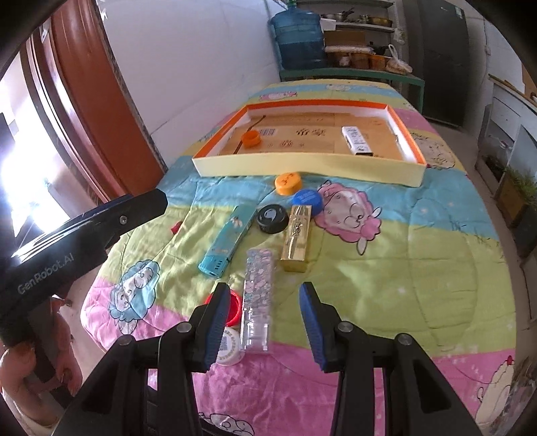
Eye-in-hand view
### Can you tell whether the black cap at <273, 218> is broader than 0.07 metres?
nope

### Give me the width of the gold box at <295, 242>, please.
0.019 metres

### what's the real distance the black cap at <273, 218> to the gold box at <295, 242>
0.039 metres

